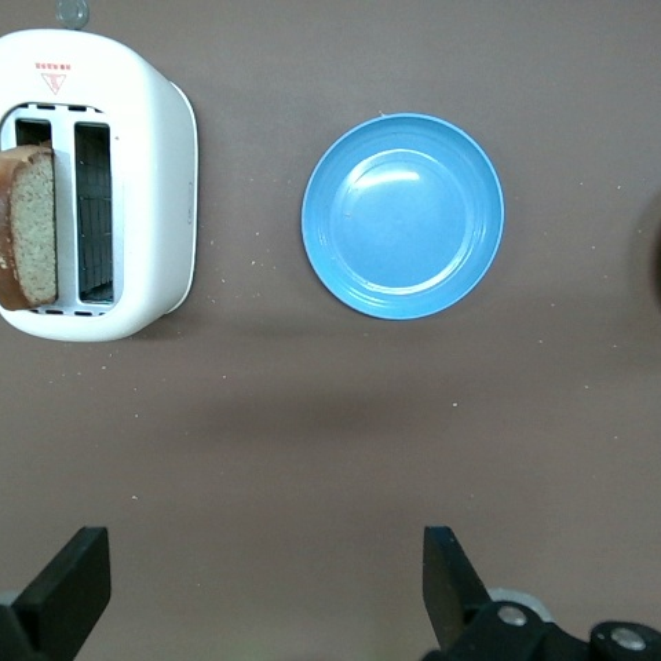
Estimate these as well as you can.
Q1. To drag the toaster away from the centre of the photo, which way should it be pulled, left or right?
A1. left

Q2. To centre the toaster in the photo, should the camera be panned left or right?
A2. left

